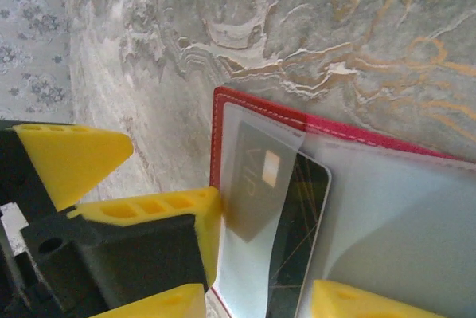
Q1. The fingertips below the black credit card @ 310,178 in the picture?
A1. Yes.

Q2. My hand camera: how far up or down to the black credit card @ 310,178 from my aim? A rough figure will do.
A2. Up: 1in.

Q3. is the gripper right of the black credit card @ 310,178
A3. No.

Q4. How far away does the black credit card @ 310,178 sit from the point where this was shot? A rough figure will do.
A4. Around 4in.

